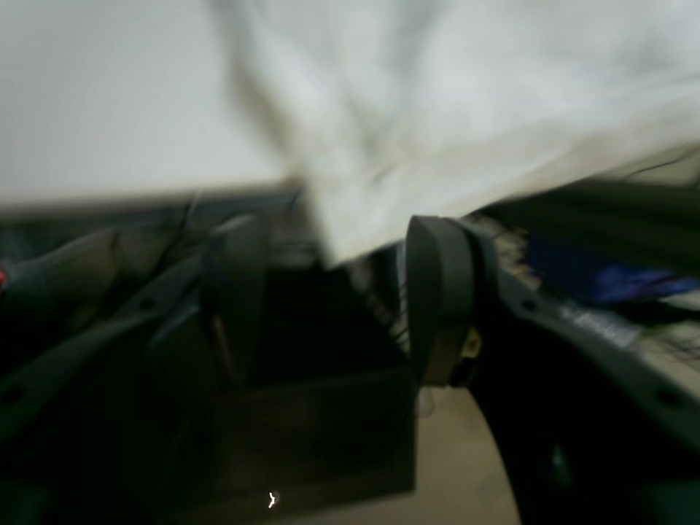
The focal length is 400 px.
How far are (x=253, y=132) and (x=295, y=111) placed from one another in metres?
0.02

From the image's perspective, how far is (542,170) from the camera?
0.20 metres

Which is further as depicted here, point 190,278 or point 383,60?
point 383,60

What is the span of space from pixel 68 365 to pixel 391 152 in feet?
0.50

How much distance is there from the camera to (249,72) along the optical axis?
0.17 meters

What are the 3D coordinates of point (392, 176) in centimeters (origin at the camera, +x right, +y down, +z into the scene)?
(2.0, -4.1, 18.9)

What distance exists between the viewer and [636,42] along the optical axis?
0.19m

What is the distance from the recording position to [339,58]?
17.0cm

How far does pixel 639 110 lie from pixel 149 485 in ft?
0.81

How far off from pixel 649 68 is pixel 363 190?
149 mm

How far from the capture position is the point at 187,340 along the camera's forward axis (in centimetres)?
8.0

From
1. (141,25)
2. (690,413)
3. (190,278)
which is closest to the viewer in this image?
(690,413)

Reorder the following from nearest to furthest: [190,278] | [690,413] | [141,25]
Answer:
[690,413] → [190,278] → [141,25]

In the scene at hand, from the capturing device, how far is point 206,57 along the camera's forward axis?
6.32 inches

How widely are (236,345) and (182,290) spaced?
1.9cm

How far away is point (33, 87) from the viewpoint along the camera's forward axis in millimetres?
155

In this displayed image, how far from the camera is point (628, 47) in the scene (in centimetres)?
18.7

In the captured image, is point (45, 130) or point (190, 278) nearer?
point (190, 278)

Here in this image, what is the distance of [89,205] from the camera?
0.570ft

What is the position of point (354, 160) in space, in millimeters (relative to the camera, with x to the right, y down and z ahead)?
(2, -47, 183)

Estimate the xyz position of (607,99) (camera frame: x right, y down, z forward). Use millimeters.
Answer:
(123, -78, 190)

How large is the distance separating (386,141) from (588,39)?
10.5cm

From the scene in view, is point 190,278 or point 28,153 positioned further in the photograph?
point 28,153
